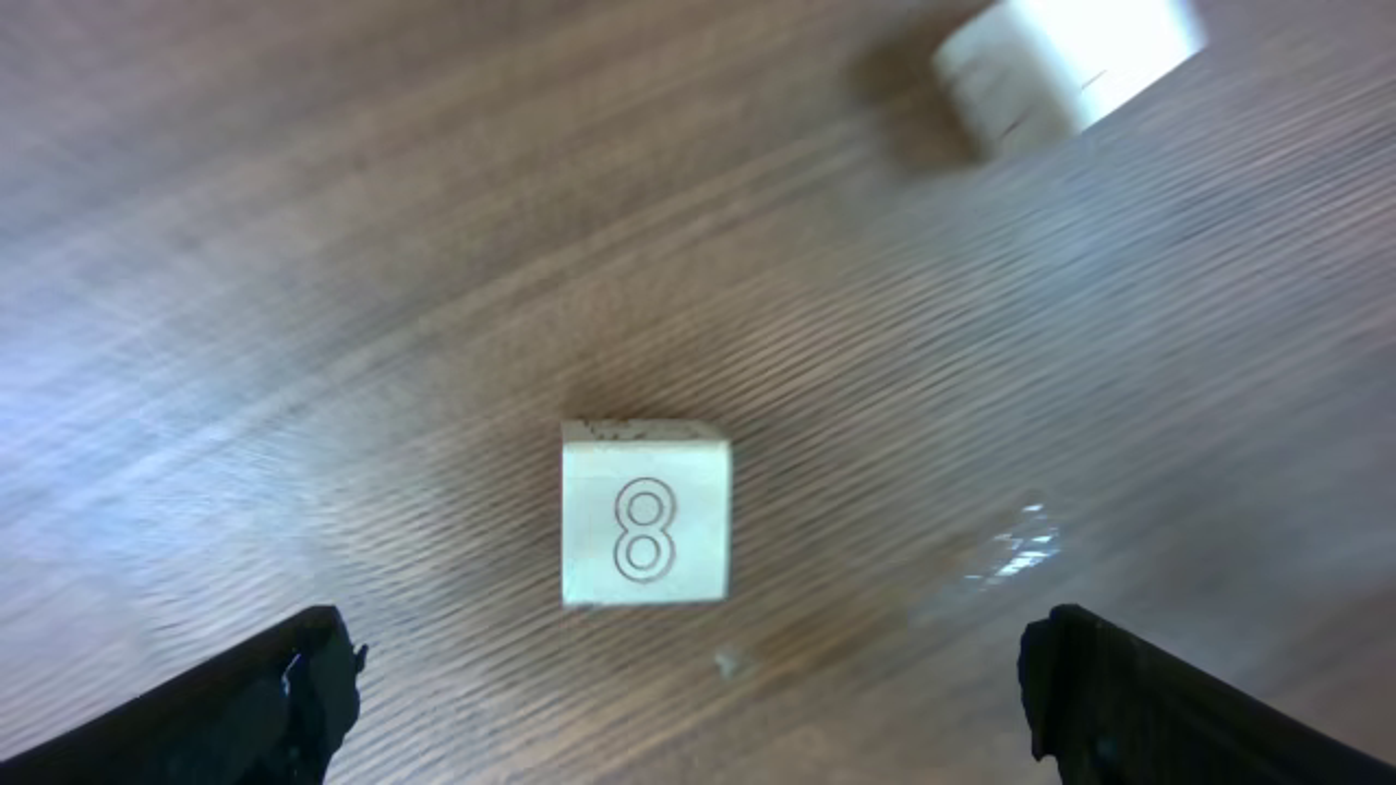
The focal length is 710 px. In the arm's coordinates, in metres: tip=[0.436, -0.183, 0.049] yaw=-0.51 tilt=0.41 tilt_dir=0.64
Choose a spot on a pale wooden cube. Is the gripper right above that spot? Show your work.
Pale wooden cube: pixel (646, 467)
Going straight down, the gripper lands at: (660, 560)
Offset right in the picture ~ -0.003 m
Offset up in the picture ~ 0.018 m
Picture right, in the arm's axes = (cos(yaw), sin(yaw)) = (cos(-0.51), sin(-0.51)) = (0.873, -0.488)
Picture up, in the arm's axes = (-sin(yaw), cos(yaw)) = (0.488, 0.873)
Move = offset right * picture right + offset up * picture up = -0.003 * (0.873, -0.488) + 0.018 * (0.488, 0.873) = (0.006, 0.017) m
Target = tip + move = (0.436, -0.183) + (0.006, 0.017) = (0.442, -0.166) m
Distance to move = sqrt(0.006**2 + 0.017**2) = 0.018 m
Lined up (within 0.02 m)? 0.018 < 0.02, so yes
